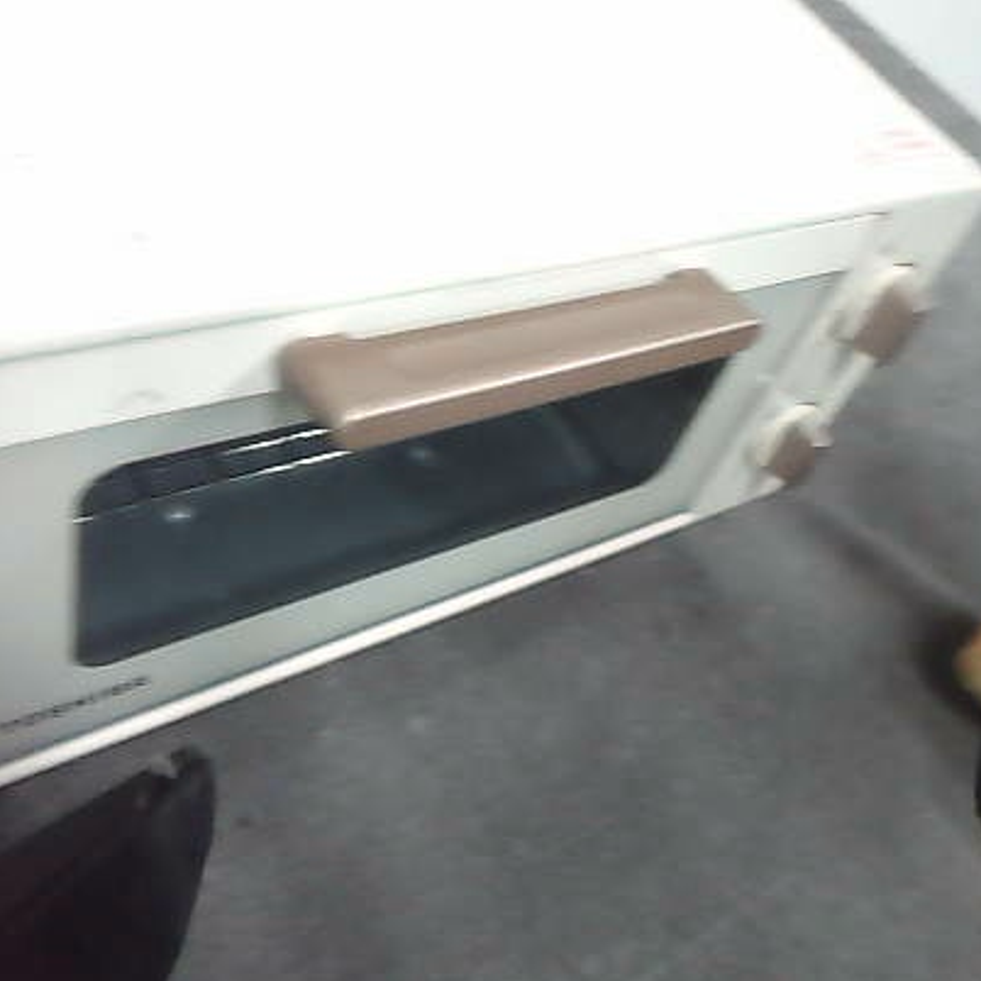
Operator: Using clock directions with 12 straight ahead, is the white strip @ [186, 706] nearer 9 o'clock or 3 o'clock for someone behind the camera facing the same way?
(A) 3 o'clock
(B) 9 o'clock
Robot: B
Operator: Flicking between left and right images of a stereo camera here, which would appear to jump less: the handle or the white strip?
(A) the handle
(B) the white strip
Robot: B
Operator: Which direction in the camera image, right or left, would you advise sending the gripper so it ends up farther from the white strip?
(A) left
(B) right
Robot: B
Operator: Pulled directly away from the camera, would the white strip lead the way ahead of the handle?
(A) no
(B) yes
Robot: B
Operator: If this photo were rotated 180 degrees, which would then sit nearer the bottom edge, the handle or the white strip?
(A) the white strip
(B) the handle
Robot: B
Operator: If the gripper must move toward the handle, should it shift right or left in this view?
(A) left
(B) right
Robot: A
